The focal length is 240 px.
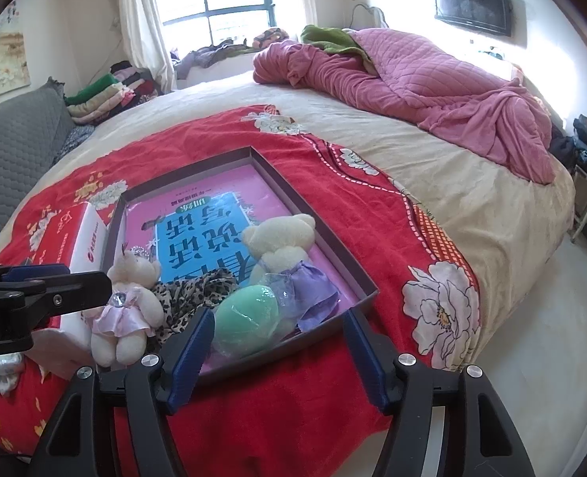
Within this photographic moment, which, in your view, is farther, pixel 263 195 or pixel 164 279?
pixel 263 195

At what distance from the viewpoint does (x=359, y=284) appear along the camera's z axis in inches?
7.42

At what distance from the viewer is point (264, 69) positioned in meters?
0.918

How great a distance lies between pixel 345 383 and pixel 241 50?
3.155 metres

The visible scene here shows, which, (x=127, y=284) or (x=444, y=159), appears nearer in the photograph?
(x=127, y=284)

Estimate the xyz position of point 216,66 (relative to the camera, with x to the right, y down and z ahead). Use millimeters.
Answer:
(-853, -1992, 2193)

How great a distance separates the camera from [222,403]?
137 mm

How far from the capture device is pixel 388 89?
22.24 inches

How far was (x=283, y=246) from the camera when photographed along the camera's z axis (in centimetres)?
19.6

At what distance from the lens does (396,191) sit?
11.47 inches

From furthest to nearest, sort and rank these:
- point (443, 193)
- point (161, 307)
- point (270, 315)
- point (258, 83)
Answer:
point (258, 83), point (443, 193), point (161, 307), point (270, 315)

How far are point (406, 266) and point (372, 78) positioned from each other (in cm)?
75.5

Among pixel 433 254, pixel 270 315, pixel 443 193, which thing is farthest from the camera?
pixel 443 193

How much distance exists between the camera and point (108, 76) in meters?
1.122

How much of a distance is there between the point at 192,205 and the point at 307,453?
1.020ft

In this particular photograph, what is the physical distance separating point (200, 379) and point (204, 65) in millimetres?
3000

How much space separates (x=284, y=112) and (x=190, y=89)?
1.142 meters

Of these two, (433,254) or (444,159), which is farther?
(444,159)

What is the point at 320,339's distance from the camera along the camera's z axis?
0.166 m

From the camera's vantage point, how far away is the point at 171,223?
286mm

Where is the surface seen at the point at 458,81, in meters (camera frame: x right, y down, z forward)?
(0.466, -0.442, 0.457)

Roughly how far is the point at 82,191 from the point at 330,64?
861 millimetres

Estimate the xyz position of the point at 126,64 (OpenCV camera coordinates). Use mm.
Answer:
(-1701, -1862, 1605)
